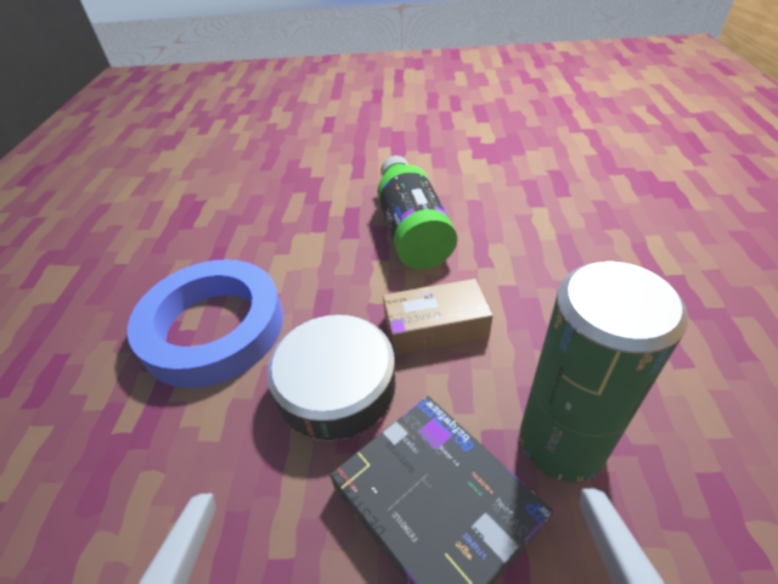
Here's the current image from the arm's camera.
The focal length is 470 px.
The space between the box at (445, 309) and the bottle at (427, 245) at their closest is 0.05 m.
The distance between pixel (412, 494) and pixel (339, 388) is 0.08 m.
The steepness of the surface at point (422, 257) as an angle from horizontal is 90°.
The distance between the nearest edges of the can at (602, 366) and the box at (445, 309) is 0.07 m.
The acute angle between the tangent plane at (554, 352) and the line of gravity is 0°.
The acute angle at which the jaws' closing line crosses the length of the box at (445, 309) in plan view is 10°.
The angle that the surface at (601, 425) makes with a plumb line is 0°.
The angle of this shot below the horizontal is 45°.
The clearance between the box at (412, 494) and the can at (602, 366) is 0.02 m.
